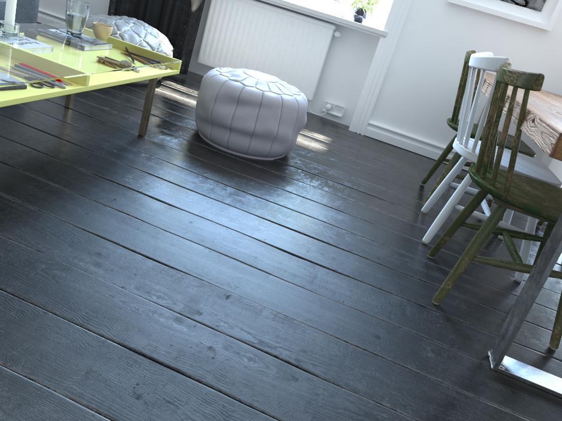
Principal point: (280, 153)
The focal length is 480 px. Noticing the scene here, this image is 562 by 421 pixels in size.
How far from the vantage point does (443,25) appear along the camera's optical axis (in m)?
3.36

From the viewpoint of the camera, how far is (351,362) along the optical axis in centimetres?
127

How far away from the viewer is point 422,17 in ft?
11.1

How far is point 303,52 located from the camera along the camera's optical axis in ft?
12.1

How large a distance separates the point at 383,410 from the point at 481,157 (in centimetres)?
92

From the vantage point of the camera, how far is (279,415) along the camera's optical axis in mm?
1046

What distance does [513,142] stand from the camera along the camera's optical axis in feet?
4.88

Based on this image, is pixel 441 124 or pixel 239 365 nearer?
pixel 239 365

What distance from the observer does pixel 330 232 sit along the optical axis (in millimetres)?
1950

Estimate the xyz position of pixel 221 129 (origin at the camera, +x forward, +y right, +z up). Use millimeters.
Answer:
(2455, -303, 121)

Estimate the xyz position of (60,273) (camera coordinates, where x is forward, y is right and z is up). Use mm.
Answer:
(1268, -579, -316)

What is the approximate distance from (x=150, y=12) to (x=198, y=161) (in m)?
1.97

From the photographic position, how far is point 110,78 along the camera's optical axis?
183 cm

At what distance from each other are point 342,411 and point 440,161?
196 centimetres

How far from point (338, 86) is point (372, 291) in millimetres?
2357

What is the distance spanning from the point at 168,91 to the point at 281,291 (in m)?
2.13

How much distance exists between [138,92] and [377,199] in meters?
1.62

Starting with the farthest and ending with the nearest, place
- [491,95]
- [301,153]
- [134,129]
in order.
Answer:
[301,153] > [134,129] > [491,95]

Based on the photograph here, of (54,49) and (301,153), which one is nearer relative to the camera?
(301,153)

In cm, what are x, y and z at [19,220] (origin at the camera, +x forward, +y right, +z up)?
(144, -78, -20)

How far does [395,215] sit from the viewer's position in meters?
2.32

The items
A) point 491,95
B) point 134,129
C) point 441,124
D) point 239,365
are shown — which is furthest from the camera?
point 441,124

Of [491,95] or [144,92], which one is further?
[144,92]
